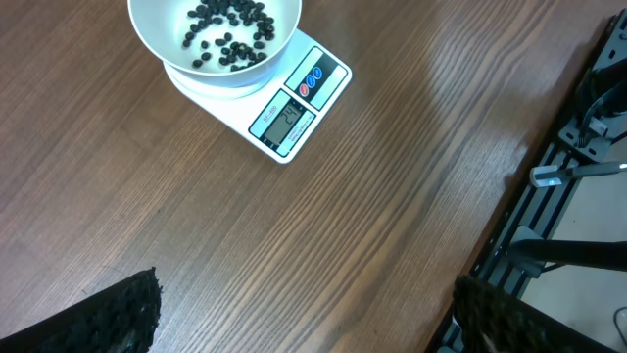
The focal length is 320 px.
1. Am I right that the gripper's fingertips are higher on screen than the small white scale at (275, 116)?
No.
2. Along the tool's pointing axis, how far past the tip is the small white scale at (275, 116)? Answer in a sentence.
The small white scale at (275, 116) lies ahead of the gripper tips, along the gripper axis, by 30.1 cm.
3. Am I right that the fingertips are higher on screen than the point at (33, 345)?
Yes.
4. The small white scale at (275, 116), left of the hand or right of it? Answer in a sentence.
Measured against the claw, the small white scale at (275, 116) lies left.
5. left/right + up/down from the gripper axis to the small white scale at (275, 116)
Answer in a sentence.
To line the gripper up with the small white scale at (275, 116) in its own frame, it should move 4.6 cm to the left and 2.9 cm down.
